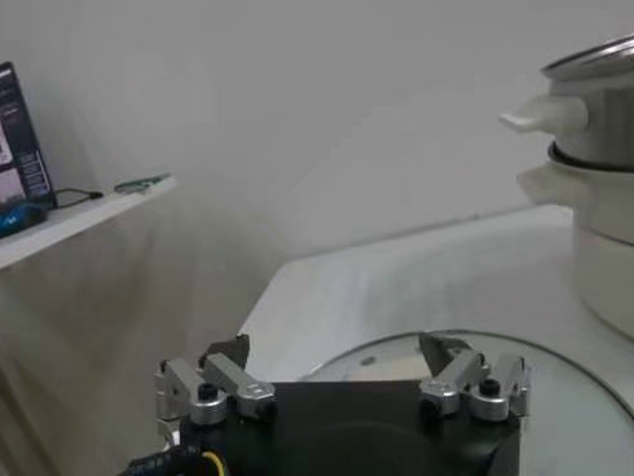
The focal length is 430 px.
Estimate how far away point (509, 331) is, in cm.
39.3
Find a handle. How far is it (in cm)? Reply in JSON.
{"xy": [555, 114], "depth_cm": 30.3}
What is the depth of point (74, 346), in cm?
101.1
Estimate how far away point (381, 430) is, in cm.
14.5
